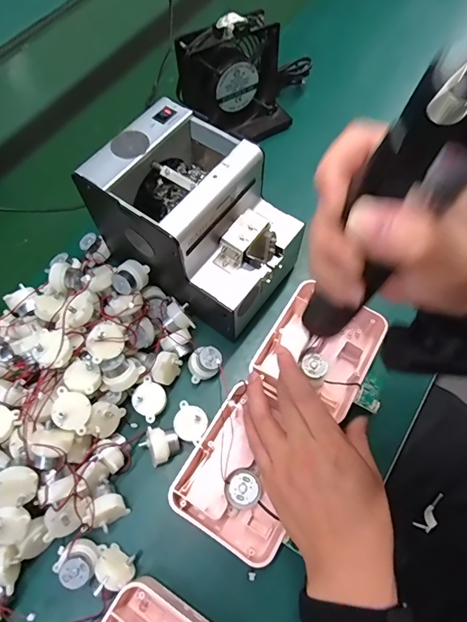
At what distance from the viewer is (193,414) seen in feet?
1.256

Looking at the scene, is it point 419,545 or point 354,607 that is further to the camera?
point 419,545

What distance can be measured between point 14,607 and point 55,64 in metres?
1.129

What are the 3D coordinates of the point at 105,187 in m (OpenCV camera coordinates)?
(-0.111, -0.107, 0.345)

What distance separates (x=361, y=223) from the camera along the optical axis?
0.569ft

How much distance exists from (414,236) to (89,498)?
33.4 cm

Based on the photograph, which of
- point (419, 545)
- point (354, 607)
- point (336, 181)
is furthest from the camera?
point (419, 545)

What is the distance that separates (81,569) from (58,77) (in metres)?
1.113

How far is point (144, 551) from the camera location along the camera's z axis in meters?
0.363

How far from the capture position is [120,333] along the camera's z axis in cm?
37.5

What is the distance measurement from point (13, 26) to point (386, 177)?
3.589 ft

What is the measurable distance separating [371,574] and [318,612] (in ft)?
0.148

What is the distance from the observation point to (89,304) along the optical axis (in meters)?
0.402

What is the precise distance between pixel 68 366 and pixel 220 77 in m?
0.376

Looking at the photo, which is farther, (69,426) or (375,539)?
(69,426)

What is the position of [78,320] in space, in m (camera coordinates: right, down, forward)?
(-0.151, 0.009, 0.390)

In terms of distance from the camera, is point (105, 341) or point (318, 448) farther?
point (105, 341)

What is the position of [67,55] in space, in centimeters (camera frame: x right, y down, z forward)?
(-41.6, -64.2, 100.4)

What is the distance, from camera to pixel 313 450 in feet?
0.982

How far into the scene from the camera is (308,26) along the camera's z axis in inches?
30.49

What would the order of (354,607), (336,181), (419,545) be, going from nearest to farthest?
(336,181) < (354,607) < (419,545)

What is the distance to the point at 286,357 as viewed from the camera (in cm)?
33.3

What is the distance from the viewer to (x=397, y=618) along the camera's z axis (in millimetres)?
252
